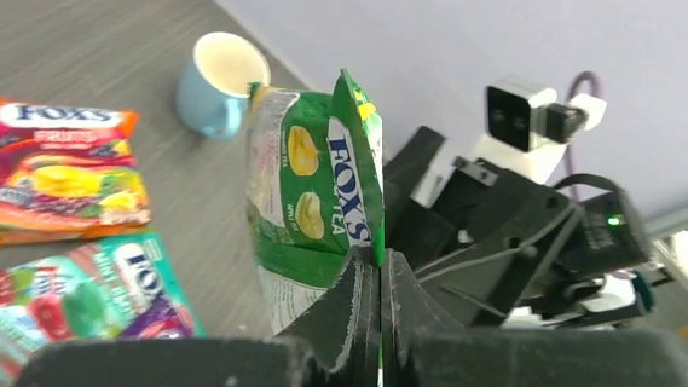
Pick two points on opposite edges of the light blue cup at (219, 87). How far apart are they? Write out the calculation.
Physical size ~ 11.7 cm
Edge pixels: (198, 131), (244, 39)
Size in pixels = sqrt((244 - 198)**2 + (131 - 39)**2) = 103 px
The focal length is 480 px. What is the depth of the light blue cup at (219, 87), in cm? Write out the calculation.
Depth = focal length * physical size / size in pixels = 480 * 11.7 / 103 = 54.5 cm
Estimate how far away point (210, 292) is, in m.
0.498
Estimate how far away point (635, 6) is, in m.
0.541
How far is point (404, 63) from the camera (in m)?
0.683
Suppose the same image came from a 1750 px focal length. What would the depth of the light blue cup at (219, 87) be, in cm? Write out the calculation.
Depth = focal length * physical size / size in pixels = 1750 * 11.7 / 103 = 198.8 cm
